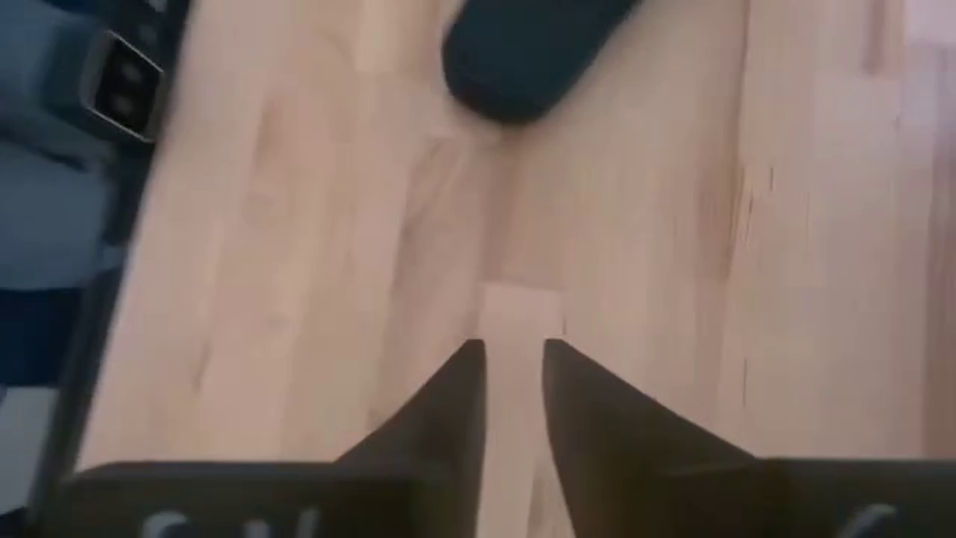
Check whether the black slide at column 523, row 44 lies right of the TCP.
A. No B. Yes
B

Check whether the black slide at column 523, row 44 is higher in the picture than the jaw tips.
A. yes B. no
A

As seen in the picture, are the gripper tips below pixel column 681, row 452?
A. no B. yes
A

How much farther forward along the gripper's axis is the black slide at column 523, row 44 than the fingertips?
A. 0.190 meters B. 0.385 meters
A

